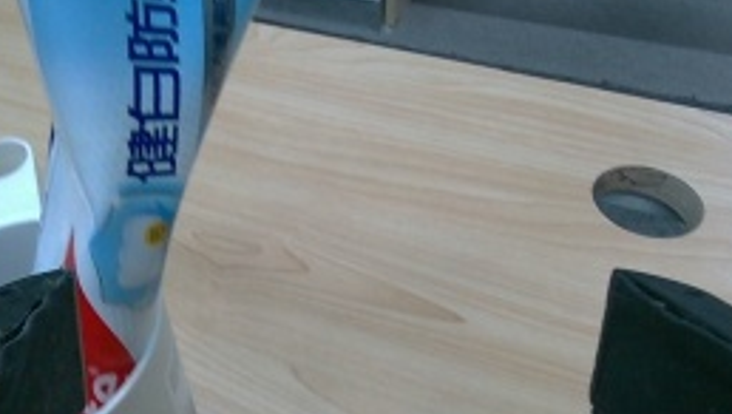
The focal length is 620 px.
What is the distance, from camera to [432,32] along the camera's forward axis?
5.016 feet

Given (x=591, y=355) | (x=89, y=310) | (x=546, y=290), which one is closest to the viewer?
(x=89, y=310)

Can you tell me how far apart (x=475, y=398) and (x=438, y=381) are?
0.050ft

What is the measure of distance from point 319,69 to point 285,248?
0.485ft

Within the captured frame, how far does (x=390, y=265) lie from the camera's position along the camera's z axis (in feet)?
0.940

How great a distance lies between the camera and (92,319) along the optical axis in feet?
0.397

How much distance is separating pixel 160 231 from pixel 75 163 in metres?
0.021

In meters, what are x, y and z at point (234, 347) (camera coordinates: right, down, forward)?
(-0.056, 0.059, 0.252)

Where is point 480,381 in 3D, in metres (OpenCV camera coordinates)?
(0.044, 0.069, 0.245)

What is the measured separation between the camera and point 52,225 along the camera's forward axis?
129mm

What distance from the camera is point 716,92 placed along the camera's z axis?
1364mm

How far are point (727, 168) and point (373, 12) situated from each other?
52.95 inches

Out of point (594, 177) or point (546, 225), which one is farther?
point (594, 177)

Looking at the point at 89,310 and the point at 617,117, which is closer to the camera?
the point at 89,310

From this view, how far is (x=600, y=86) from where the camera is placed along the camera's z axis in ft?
4.542

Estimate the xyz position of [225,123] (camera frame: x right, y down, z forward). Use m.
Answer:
(-0.083, -0.049, 0.358)

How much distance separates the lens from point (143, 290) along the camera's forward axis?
0.123m

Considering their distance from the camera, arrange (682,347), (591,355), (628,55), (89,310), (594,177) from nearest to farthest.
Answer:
1. (682,347)
2. (89,310)
3. (591,355)
4. (594,177)
5. (628,55)

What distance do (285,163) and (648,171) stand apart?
0.185 m

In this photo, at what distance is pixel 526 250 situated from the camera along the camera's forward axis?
29.5 cm

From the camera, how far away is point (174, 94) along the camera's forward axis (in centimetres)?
11.1

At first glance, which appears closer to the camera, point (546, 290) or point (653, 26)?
point (546, 290)

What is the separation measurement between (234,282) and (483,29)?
1373 mm
